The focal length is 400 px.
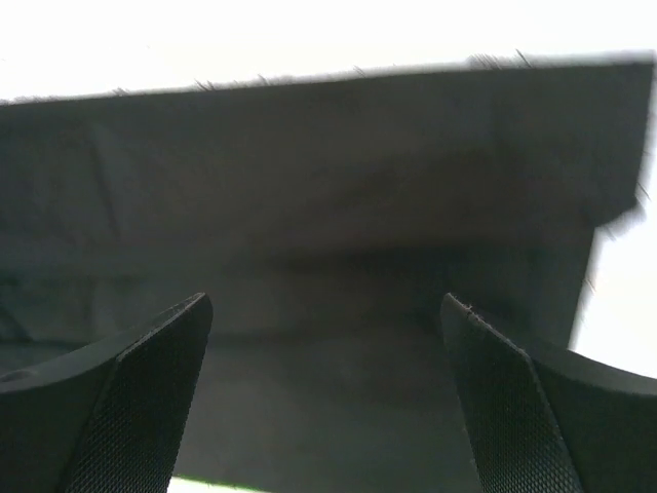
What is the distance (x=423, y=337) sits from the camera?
209 mm

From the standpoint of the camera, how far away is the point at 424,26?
181mm

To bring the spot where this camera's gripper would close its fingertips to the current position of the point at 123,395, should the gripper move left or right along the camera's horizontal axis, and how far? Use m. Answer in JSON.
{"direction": "left", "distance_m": 0.043}

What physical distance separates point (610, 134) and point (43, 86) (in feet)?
0.983

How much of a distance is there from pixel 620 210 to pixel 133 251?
0.255 m

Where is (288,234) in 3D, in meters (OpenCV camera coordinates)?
(-0.021, -0.009, 0.216)

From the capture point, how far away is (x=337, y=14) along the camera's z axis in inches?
7.44

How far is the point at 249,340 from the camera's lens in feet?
0.766

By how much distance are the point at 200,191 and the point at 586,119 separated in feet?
0.627

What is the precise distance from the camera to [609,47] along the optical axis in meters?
0.166

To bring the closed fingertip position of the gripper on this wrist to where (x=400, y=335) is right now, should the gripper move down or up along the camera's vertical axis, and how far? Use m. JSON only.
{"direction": "down", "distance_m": 0.025}

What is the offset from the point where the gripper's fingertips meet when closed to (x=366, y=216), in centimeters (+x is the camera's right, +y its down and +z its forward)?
(2.1, -3.7, 5.5)

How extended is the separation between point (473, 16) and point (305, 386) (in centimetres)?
20.4

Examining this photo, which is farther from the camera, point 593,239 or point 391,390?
point 391,390

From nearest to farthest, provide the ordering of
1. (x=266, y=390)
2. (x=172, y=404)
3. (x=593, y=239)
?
(x=172, y=404), (x=593, y=239), (x=266, y=390)

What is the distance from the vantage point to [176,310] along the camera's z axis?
0.124m

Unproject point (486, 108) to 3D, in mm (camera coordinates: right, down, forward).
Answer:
(71, -65, 182)

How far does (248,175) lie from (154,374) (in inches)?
5.26

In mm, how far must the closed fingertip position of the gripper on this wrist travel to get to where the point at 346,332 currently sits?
74

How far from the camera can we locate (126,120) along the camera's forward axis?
22.5 centimetres

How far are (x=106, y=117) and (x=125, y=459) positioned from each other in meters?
0.203

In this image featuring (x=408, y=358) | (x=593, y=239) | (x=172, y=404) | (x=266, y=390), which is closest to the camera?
(x=172, y=404)

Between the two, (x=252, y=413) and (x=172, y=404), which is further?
(x=252, y=413)

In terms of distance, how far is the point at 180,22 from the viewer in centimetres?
20.8

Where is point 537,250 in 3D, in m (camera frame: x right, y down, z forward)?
(0.098, 0.000, 0.188)

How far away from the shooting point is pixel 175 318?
4.55 inches
